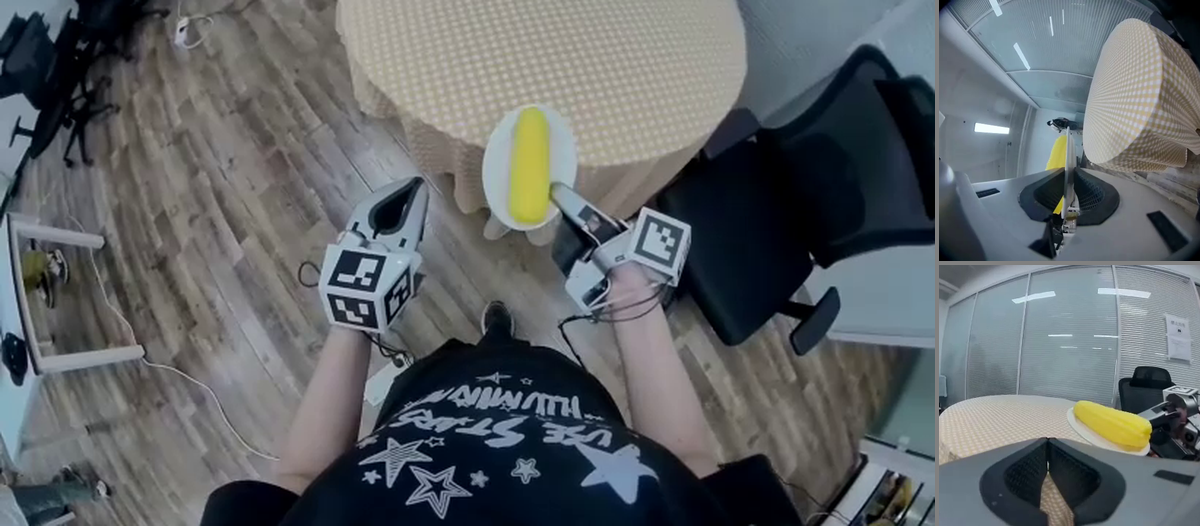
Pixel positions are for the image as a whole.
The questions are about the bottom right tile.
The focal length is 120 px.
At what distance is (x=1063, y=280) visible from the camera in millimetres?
1058

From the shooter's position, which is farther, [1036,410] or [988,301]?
[988,301]

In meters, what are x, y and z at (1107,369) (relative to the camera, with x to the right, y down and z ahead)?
(0.384, -0.247, 1.170)

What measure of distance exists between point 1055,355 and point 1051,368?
0.474ft

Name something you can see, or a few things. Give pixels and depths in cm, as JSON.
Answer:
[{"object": "table", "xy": [1003, 417], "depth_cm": 54.2}, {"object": "corn", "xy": [1111, 424], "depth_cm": 18.6}]

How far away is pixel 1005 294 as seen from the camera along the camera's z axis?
1.168 meters

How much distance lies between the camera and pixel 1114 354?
1.138m

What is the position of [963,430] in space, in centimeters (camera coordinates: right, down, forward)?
(-38.6, 14.8, 33.7)

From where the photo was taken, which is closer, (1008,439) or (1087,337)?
(1008,439)

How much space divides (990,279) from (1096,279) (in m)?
1.689

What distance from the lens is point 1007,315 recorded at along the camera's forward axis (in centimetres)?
122.0

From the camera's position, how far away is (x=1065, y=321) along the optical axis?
1149 mm

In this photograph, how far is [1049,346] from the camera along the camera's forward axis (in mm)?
1220

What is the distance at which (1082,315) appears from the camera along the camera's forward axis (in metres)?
1.115

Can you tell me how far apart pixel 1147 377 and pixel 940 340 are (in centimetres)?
349.3

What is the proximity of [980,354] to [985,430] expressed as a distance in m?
1.569

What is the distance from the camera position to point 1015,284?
1.126 m

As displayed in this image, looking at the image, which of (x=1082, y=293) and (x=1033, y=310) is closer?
(x=1082, y=293)
